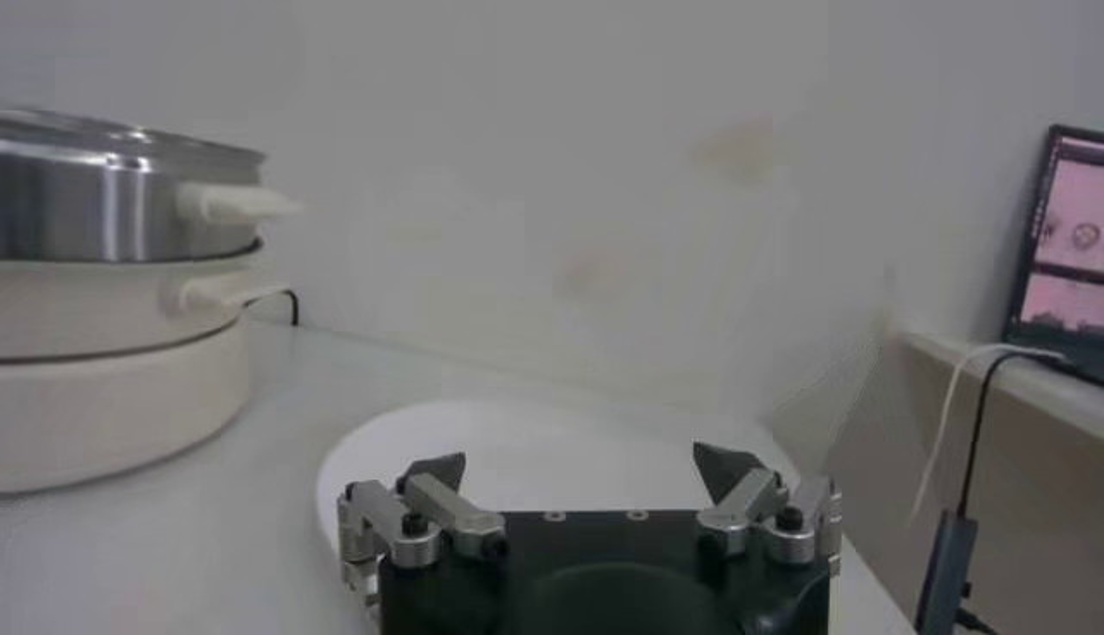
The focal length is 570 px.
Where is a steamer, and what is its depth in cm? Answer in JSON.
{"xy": [121, 294], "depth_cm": 34.2}
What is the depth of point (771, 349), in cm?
71.3
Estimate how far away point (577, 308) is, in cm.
71.2
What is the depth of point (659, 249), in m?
0.691
